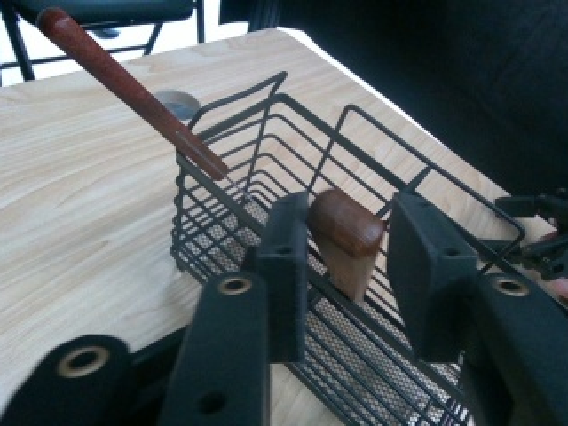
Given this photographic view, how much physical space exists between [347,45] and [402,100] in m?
0.296

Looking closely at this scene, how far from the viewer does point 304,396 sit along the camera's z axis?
25.0 centimetres

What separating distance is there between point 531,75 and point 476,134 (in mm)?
230

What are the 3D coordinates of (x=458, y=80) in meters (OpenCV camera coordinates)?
(0.551, -0.417, 1.167)

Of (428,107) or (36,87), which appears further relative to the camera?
(428,107)

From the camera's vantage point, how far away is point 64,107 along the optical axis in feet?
1.181

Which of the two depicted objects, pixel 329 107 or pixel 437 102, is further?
pixel 437 102

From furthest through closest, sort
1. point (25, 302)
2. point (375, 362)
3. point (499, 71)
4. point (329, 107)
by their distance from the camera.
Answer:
point (499, 71)
point (329, 107)
point (375, 362)
point (25, 302)

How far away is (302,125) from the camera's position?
431 mm

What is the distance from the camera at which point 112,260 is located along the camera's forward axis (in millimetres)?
279

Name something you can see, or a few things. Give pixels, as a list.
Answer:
- wire basket (231, 141)

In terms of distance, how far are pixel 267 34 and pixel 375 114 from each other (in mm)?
198

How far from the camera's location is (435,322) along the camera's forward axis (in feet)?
0.247

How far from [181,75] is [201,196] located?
179 millimetres

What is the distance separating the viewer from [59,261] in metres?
0.269

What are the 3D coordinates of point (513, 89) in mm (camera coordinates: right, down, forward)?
(670, -360, 1065)

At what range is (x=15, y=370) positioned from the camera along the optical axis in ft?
0.734

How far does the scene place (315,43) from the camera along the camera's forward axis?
58.93 inches
